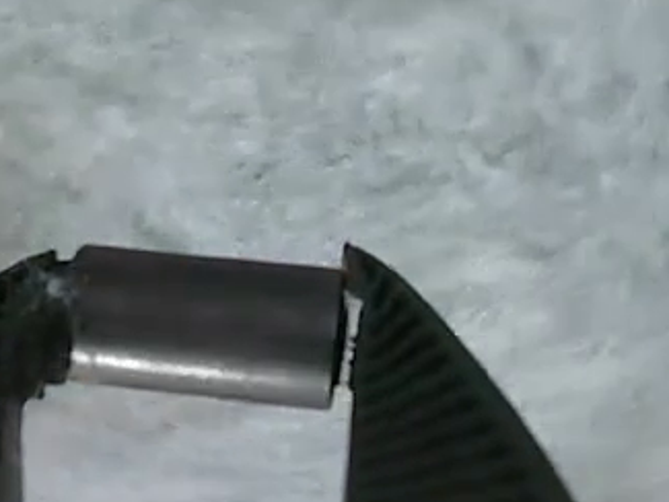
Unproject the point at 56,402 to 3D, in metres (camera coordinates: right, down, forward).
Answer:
(-0.062, 0.034, 0.206)

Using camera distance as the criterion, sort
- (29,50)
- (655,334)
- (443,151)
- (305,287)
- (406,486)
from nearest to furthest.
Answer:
(406,486), (305,287), (29,50), (443,151), (655,334)

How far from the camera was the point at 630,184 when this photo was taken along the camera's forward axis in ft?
0.593

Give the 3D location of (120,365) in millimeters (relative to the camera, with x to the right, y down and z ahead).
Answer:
(-26, 14, 113)

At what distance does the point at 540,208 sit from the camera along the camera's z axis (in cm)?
18.2

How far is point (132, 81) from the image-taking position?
0.505 ft

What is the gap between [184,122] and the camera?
0.161m

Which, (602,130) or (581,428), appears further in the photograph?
(581,428)

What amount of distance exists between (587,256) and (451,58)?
0.179 ft

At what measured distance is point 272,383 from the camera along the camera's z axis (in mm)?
113

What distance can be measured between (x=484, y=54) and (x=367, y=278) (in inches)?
2.09

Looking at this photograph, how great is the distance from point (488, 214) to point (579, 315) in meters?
0.034

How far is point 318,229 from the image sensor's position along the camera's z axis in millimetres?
183

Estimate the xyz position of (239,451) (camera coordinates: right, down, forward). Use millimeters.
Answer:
(-22, 47, 223)

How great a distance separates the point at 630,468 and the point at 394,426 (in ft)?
0.518

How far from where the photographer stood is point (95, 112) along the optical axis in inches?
6.18

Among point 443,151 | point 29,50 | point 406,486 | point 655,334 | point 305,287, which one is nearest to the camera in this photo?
point 406,486

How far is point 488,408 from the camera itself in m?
0.104

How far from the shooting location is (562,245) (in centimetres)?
18.8

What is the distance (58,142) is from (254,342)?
69 millimetres

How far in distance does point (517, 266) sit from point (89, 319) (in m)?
0.103

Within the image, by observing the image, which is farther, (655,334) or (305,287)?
(655,334)

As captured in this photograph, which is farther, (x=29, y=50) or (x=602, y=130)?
(x=602, y=130)
